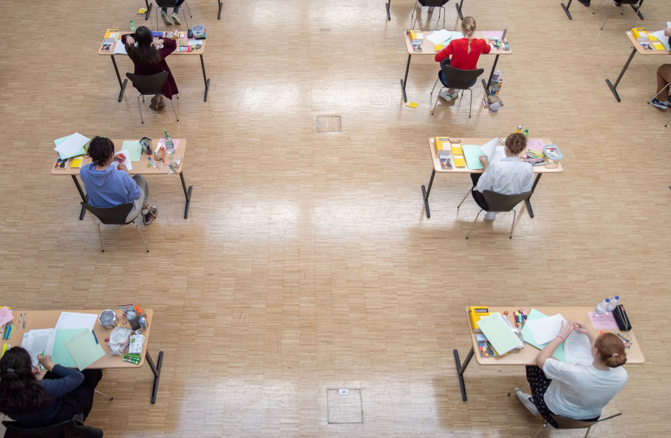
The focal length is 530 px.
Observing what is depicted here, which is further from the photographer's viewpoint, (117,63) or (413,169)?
(117,63)

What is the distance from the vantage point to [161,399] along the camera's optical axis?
5.56 meters

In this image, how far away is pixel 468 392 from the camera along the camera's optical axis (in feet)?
18.9

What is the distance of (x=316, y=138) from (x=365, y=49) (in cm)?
249

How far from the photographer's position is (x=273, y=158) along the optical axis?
25.5 feet

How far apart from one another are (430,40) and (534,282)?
13.3ft

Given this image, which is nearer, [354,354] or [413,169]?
[354,354]

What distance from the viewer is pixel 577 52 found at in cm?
967

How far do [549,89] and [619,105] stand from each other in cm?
111

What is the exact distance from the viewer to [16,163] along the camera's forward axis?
758 centimetres

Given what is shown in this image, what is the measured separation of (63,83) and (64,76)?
184 mm

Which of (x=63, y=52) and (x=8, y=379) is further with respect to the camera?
(x=63, y=52)

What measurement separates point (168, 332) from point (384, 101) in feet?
16.3

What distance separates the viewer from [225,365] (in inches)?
229

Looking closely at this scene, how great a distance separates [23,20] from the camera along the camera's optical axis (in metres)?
9.84

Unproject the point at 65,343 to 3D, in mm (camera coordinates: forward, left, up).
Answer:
(4793, 2485, -1143)

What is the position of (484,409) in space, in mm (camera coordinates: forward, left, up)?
(5652, -1545, -1982)

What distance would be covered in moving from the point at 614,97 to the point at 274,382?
7204mm

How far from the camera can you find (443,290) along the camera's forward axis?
6.53 meters

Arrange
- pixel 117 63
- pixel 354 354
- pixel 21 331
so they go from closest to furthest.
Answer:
pixel 21 331 < pixel 354 354 < pixel 117 63

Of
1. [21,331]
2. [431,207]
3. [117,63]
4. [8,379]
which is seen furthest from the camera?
[117,63]

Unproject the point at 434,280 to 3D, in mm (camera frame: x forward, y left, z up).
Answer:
(6613, -1219, -750)

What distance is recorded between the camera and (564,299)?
6482 millimetres
